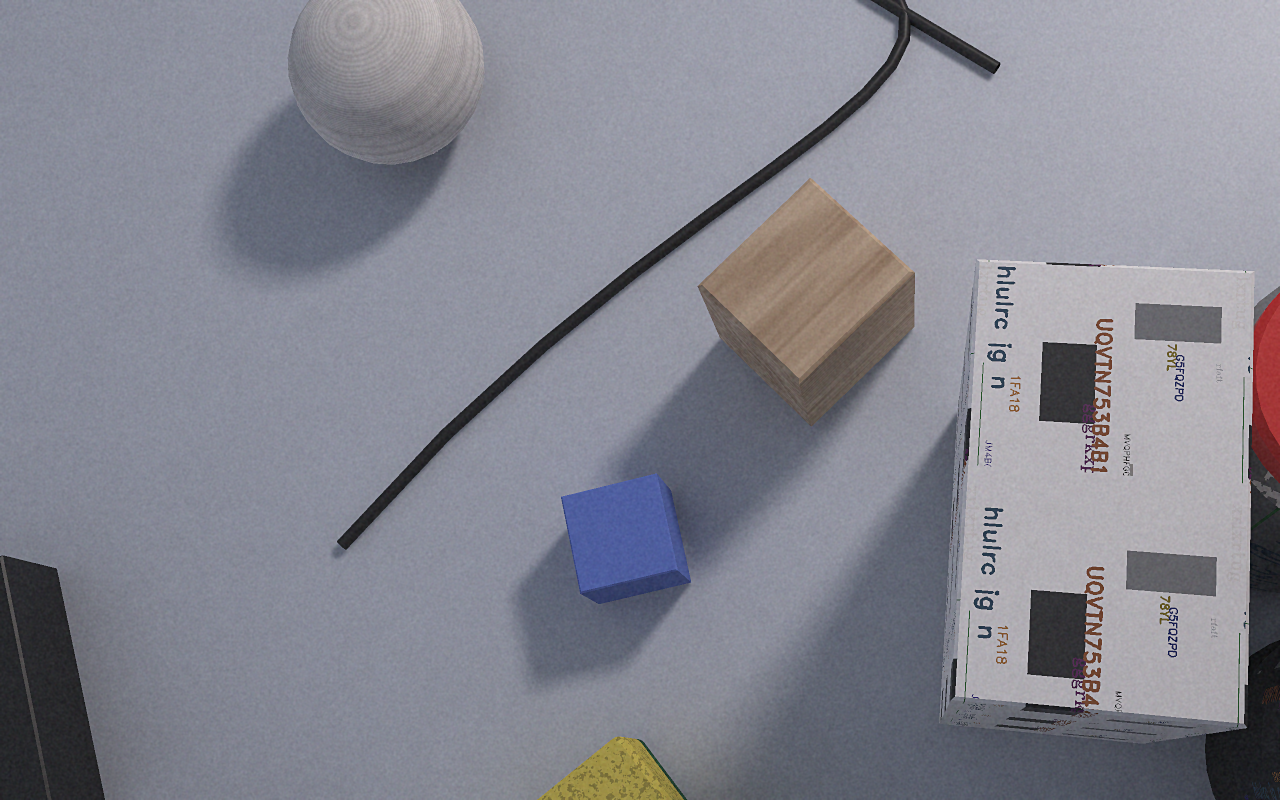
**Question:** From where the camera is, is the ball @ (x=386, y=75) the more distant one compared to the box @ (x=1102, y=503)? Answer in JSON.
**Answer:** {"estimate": true}

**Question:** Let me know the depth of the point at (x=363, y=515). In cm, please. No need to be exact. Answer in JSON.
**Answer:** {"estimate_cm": 53}

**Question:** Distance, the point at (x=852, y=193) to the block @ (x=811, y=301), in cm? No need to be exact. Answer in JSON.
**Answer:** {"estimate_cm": 8}

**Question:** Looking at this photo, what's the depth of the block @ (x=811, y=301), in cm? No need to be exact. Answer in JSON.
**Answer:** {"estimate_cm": 46}

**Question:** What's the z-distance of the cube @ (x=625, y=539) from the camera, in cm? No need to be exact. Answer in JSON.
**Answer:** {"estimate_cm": 48}

